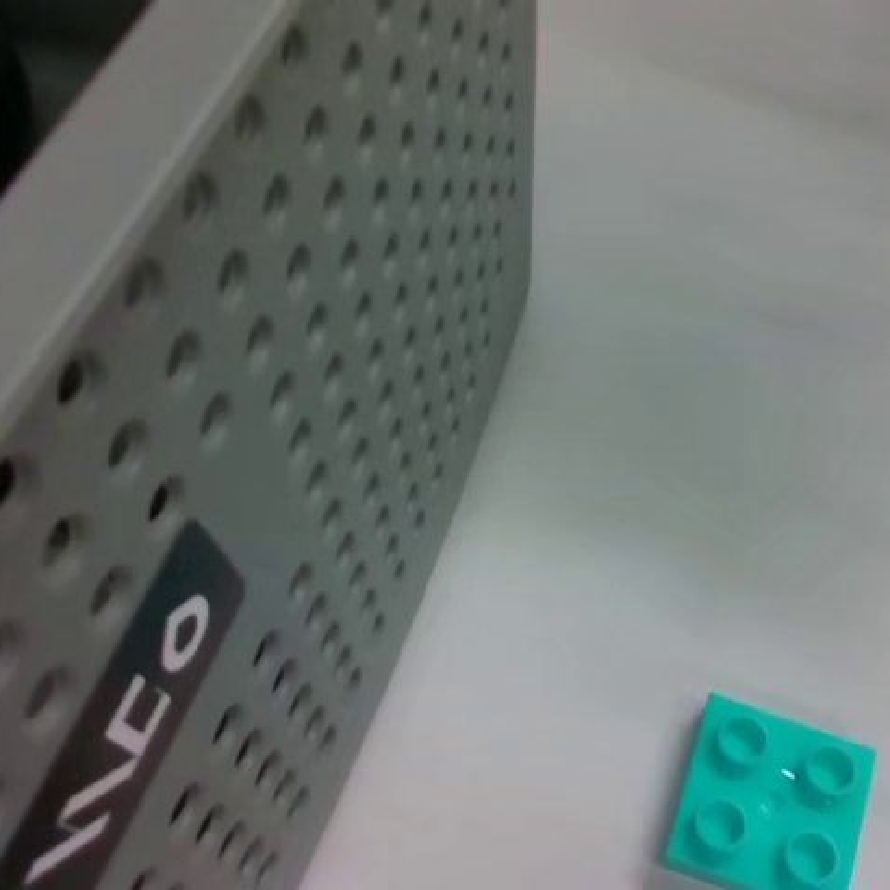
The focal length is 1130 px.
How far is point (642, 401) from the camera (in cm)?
25.4
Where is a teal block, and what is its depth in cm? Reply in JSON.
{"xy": [774, 796], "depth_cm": 20.1}
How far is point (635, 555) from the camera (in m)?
0.23
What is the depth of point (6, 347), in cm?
7.3
